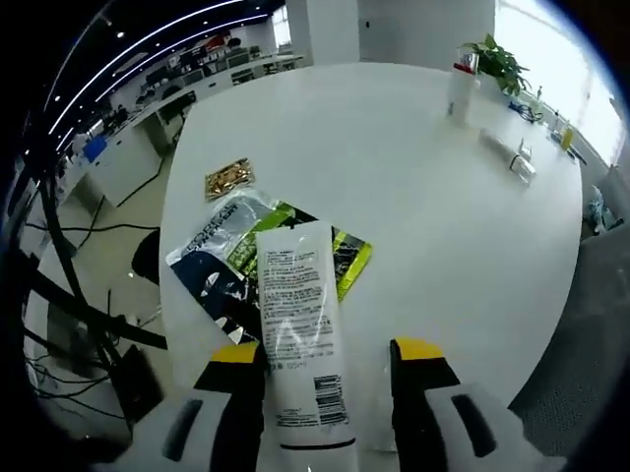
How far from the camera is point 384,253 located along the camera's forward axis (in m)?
0.15

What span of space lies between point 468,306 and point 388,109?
0.36m

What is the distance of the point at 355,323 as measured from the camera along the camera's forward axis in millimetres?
128

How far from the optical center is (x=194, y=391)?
0.05m

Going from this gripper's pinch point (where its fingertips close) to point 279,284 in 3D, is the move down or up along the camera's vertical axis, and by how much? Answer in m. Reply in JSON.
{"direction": "up", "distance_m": 0.027}

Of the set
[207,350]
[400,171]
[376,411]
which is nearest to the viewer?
[376,411]

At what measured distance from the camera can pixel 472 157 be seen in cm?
22.3

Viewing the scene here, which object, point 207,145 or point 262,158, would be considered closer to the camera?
point 262,158

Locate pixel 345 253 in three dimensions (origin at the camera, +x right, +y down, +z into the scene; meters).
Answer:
(0.015, 0.003, 0.155)

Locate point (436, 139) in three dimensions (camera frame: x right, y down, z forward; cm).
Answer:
(16.7, -16.5, 24.8)

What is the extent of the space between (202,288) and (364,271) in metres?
0.13

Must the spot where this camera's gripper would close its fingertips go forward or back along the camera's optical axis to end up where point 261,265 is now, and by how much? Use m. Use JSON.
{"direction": "forward", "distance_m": 0.019}

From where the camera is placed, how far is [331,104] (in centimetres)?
33.3

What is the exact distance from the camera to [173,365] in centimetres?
11.4

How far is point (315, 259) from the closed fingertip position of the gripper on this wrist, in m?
0.05

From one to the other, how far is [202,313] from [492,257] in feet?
0.82

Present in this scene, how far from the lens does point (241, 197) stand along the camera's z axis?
20.0 centimetres

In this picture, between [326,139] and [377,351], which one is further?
[326,139]

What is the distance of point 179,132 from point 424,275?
3559mm

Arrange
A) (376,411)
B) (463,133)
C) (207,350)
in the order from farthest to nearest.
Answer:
(463,133) → (207,350) → (376,411)

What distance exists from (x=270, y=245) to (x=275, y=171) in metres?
0.11

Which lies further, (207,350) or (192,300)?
(192,300)

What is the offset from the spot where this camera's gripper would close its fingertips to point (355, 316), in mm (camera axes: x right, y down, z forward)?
(23, -6, 7)

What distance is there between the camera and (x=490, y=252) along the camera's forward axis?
0.474ft

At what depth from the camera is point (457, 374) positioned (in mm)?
99

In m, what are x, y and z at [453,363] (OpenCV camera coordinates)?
(0.085, 0.076, 0.104)

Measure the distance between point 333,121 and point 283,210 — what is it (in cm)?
20.3
